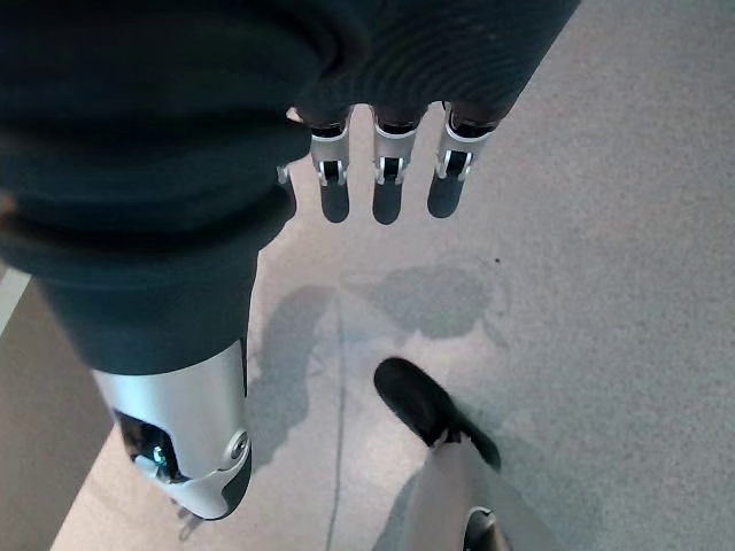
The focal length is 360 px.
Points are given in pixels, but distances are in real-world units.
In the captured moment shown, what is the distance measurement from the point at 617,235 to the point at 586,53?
0.907ft

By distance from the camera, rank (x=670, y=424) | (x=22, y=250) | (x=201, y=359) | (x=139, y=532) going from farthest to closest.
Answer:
(x=139, y=532) > (x=670, y=424) > (x=201, y=359) > (x=22, y=250)

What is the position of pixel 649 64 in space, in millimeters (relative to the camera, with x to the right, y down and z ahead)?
(423, -321, 506)

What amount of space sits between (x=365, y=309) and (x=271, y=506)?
1.088ft

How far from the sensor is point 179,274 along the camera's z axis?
69 millimetres

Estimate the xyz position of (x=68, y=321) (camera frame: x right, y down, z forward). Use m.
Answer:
(-0.059, 0.006, 0.077)

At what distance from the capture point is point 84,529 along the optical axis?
0.620 metres

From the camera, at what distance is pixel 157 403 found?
95 millimetres

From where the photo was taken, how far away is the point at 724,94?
0.478 m

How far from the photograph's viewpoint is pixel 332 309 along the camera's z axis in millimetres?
568

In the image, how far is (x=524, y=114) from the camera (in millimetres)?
538

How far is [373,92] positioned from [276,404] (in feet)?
1.771

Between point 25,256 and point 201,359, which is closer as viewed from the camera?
point 25,256

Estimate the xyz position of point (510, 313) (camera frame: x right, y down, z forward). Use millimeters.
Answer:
(226, 30, 509)

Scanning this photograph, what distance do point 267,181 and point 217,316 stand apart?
1.35 inches

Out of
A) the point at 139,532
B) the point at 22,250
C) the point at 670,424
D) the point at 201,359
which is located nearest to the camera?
the point at 22,250

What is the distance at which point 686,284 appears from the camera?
0.464m

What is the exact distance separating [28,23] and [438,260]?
52.6cm

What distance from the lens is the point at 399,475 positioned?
51.7cm

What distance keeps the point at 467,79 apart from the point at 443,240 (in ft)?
1.524

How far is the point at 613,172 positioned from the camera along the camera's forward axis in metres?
0.501

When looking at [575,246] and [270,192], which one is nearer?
[270,192]
